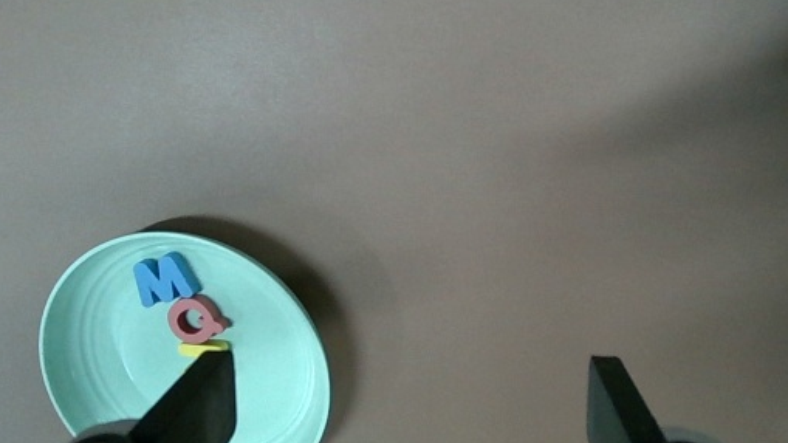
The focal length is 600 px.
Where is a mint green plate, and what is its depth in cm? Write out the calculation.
Location: (110, 360)
Opposite edges: (56, 286), (321, 434)
Size in pixels = sqrt((321 - 56)^2 + (434 - 286)^2) = 304 px
Actual size ≈ 19.7 cm
Depth = focal length * actual size / size in pixels = 600 * 19.7 / 304 = 38.9 cm
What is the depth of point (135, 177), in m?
0.389
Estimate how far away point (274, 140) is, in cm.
37.4
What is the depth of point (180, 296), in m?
0.401
